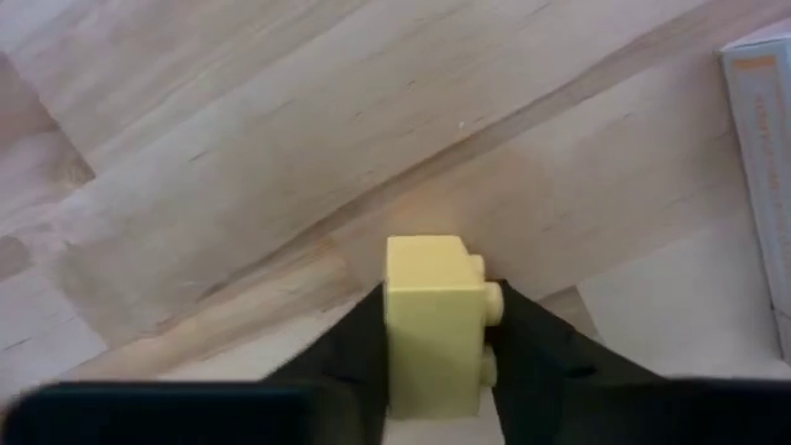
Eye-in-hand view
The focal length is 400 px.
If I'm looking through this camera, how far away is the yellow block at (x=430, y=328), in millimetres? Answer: The yellow block at (x=430, y=328) sits about 82 mm away.
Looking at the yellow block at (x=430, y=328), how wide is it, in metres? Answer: Maybe 0.021 m.
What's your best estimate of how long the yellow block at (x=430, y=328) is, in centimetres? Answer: Looks like 4.3 cm.
